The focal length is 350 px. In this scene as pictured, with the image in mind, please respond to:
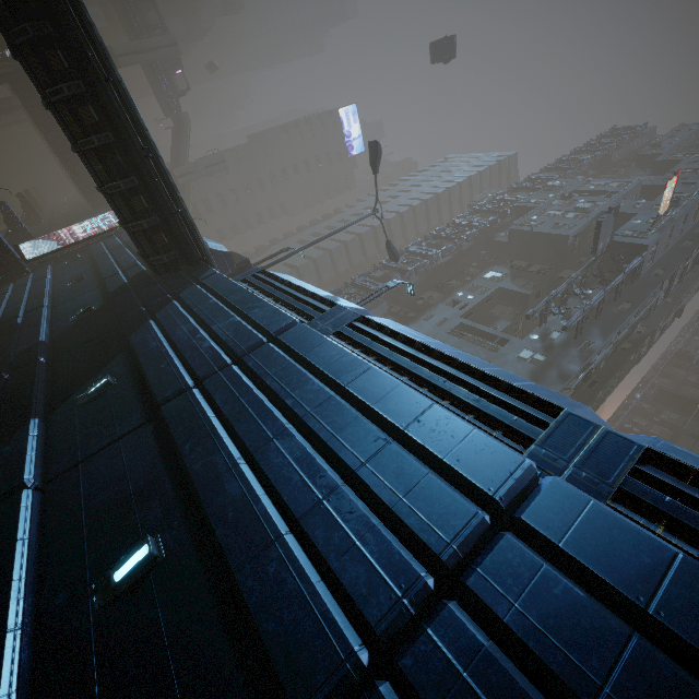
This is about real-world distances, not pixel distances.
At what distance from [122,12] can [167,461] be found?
210 feet

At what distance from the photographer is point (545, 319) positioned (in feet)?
90.3

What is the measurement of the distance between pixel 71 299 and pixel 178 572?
50.8ft

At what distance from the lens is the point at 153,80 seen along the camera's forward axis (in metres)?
48.5

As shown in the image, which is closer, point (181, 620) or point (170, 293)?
point (181, 620)

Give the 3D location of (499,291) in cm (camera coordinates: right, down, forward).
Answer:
(1453, -565, 3381)

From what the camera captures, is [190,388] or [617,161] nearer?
[190,388]

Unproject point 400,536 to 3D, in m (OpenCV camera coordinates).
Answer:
(0.61, 2.27, 4.23)

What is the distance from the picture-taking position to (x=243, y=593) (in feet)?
13.0

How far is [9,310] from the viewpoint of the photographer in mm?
15523

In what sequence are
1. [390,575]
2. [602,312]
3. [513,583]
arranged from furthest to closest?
[602,312] > [390,575] > [513,583]

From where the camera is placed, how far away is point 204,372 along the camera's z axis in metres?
7.72

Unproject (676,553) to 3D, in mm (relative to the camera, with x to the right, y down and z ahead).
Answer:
(3091, 1925, 3303)

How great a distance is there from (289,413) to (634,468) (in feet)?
16.4

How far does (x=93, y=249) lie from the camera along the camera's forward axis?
21875 millimetres

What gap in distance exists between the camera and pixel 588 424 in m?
5.02

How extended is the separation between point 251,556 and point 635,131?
75.2 meters

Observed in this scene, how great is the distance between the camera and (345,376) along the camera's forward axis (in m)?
6.47

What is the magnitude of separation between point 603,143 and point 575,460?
223ft

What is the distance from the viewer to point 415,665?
10.3 feet

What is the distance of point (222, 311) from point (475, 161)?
7883 centimetres

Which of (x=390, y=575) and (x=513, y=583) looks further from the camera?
(x=390, y=575)

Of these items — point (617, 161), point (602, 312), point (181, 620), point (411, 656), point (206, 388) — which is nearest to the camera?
point (411, 656)
